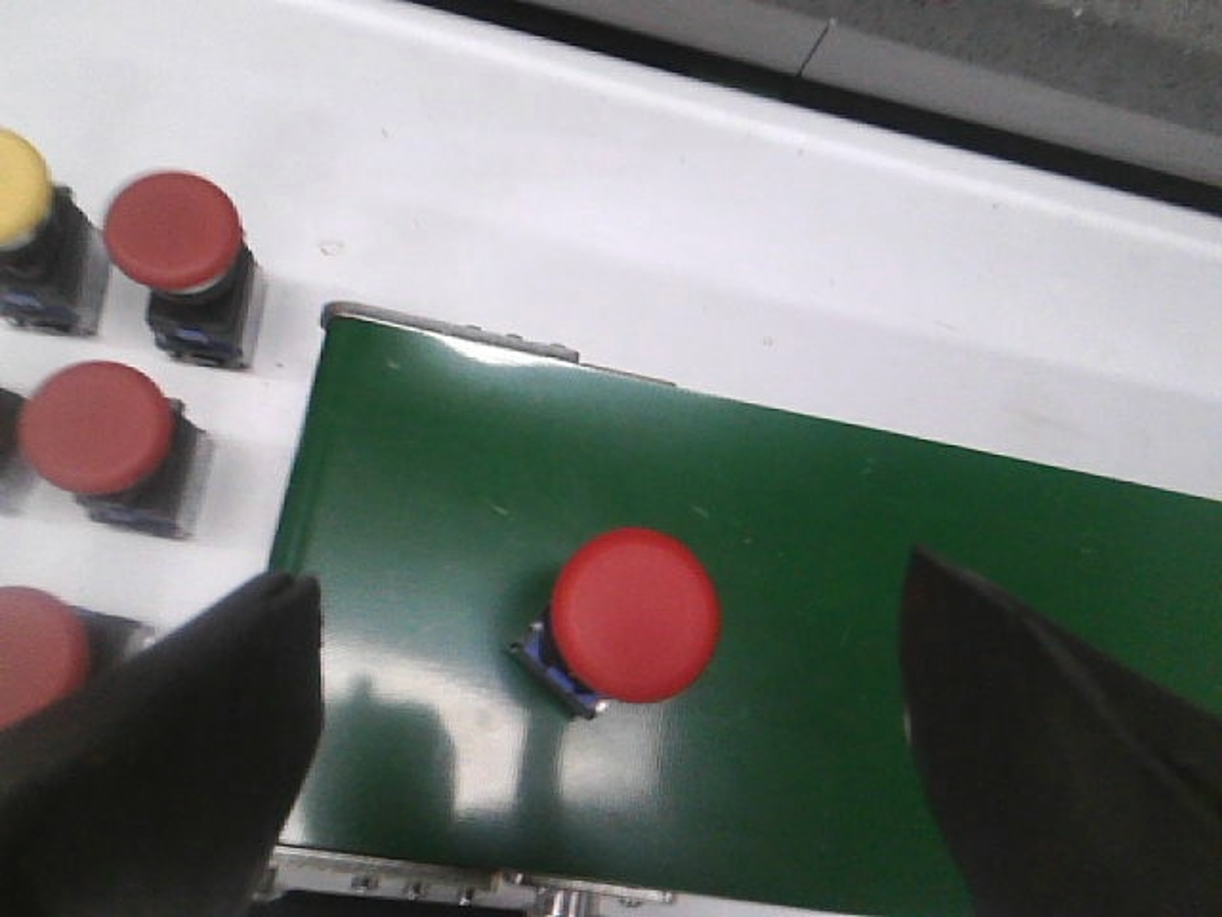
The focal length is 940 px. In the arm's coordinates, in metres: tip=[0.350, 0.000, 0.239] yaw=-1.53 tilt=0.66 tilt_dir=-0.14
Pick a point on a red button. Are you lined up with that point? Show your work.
Red button: pixel (634, 600)
Where the gripper would land if lowered vertically: (514, 693)
Error right in the image ~ 0.021 m
Error up in the image ~ 0.020 m
Image right, in the arm's axes = (cos(yaw), sin(yaw)) = (cos(-1.53), sin(-1.53)) = (0.041, -0.999)
Image up, in the arm's axes = (-sin(yaw), cos(yaw)) = (0.999, 0.041)
Move = error right * image right + error up * image up = 0.021 * (0.041, -0.999) + 0.020 * (0.999, 0.041) = (0.021, -0.020) m
Target = tip + move = (0.350, 0.000) + (0.021, -0.020) = (0.371, -0.020) m
Distance to move = sqrt(0.021**2 + (-0.020)**2) = 0.029 m
Lined up (within 0.02 m)? 0.029 >= 0.02, so no
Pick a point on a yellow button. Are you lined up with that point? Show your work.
Yellow button: pixel (23, 167)
Where the gripper would land if lowered vertically: (514, 693)
Error right in the image ~ -0.150 m
Error up in the image ~ 0.144 m
Image right, in the arm's axes = (cos(yaw), sin(yaw)) = (cos(-1.53), sin(-1.53)) = (0.041, -0.999)
Image up, in the arm's axes = (-sin(yaw), cos(yaw)) = (0.999, 0.041)
Move = error right * image right + error up * image up = -0.150 * (0.041, -0.999) + 0.144 * (0.999, 0.041) = (0.138, 0.156) m
Target = tip + move = (0.350, 0.000) + (0.138, 0.156) = (0.488, 0.156) m
Distance to move = sqrt(0.138**2 + 0.156**2) = 0.208 m
Lined up (within 0.02 m)? 0.208 >= 0.02, so no
